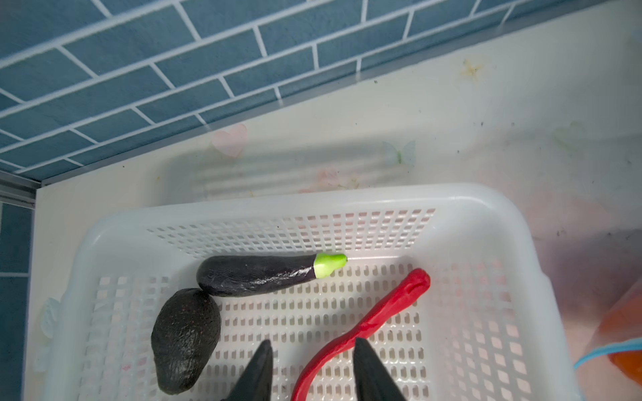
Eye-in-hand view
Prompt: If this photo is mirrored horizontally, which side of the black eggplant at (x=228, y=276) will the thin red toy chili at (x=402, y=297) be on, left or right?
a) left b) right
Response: a

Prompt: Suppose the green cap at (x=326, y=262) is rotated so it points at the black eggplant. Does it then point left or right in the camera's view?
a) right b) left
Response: b

